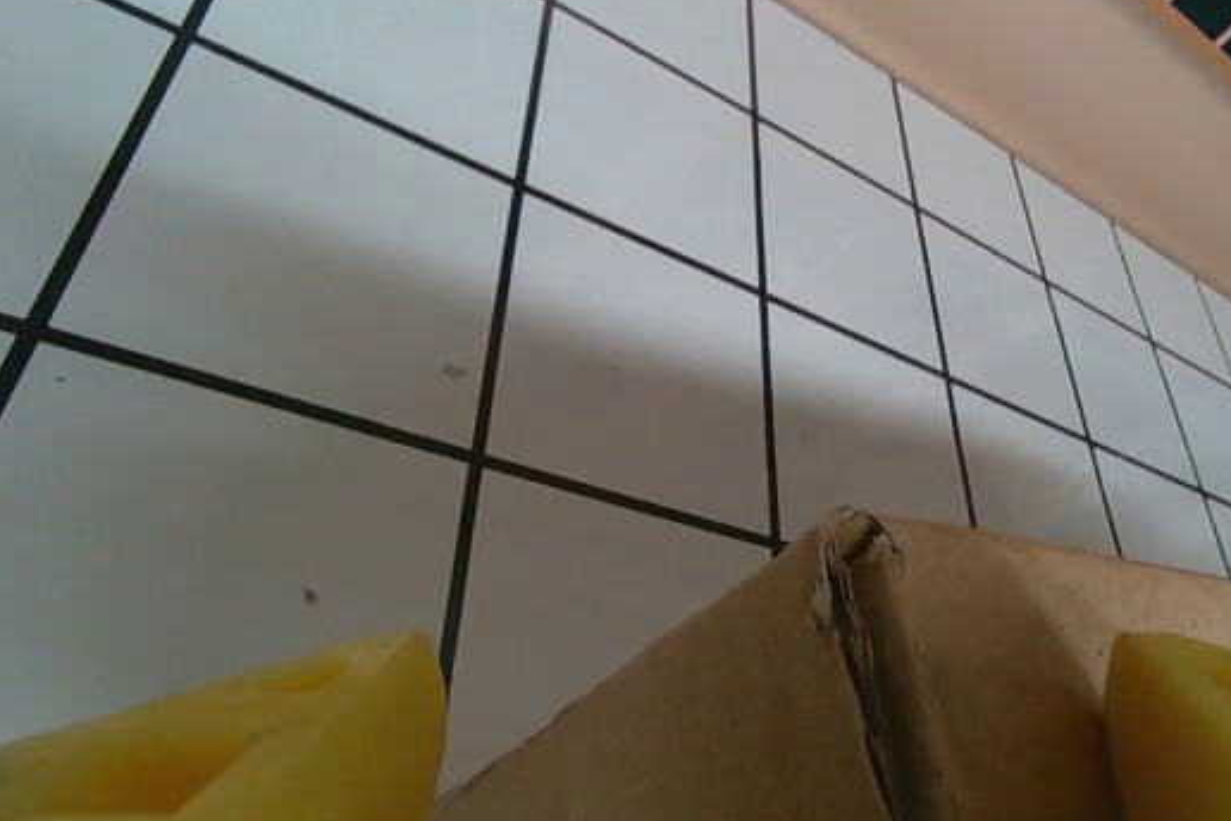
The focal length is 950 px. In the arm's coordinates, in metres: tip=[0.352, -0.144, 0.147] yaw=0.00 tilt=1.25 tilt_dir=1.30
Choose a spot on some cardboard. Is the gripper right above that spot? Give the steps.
Cardboard: at (871, 726)
Where the gripper would land: (768, 680)
Error right in the picture ≈ 0.003 m
Error up in the picture ≈ -0.007 m
Picture right, in the arm's axes = (cos(yaw), sin(yaw)) = (cos(0.00), sin(0.00)) = (1.000, 0.000)
Picture up, in the arm's axes = (-sin(yaw), cos(yaw)) = (0.000, 1.000)
Move = error right * picture right + error up * picture up = 0.003 * (1.000, 0.000) + (-0.007) * (0.000, 1.000) = (0.003, -0.007) m
New position = tip + move = (0.352, -0.144) + (0.003, -0.007) = (0.355, -0.151) m
Distance to move = sqrt(0.003^2 + (-0.007)^2) = 0.008 m
Lined up (within 0.02 m)? 0.008 < 0.02, so yes
